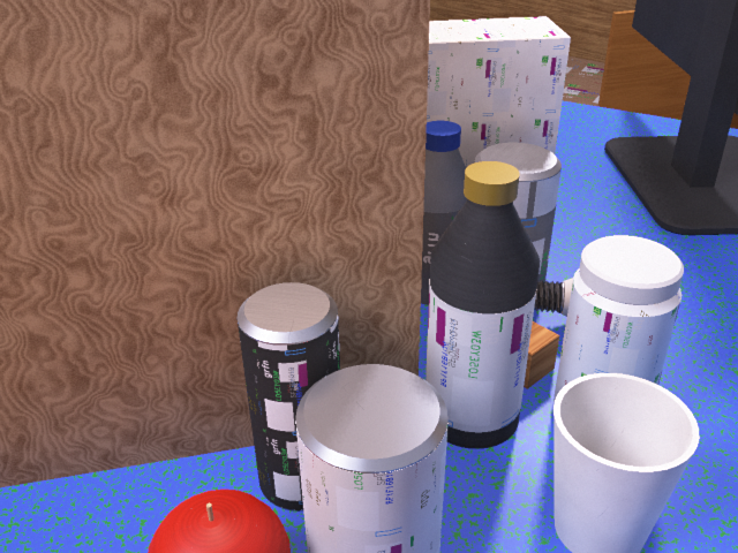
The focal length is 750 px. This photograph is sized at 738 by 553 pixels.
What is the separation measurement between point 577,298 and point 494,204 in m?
0.091

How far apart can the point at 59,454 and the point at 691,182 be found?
64.4 centimetres

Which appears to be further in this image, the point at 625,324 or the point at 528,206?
the point at 528,206

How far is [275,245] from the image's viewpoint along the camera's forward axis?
1.362 feet

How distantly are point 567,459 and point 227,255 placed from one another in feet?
0.689

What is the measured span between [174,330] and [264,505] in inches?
4.50

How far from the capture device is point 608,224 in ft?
2.411

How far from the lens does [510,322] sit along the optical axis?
17.12 inches

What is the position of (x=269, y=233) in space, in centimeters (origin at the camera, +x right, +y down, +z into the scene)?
(-5.5, -2.4, 41.0)

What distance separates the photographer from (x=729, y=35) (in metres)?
0.691

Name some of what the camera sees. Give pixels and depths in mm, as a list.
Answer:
- cup [619, 434]: 430 mm
- can [373, 461]: 335 mm
- jar [620, 310]: 433 mm

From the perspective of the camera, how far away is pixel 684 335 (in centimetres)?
58.5

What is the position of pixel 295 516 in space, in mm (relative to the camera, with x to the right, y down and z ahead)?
(-43, 143, 445)

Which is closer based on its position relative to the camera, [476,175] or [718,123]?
[476,175]

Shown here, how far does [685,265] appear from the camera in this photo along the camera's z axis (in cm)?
67.0

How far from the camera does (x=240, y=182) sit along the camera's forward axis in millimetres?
390

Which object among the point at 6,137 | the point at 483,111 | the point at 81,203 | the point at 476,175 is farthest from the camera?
the point at 483,111

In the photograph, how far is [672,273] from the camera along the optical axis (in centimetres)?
43.2
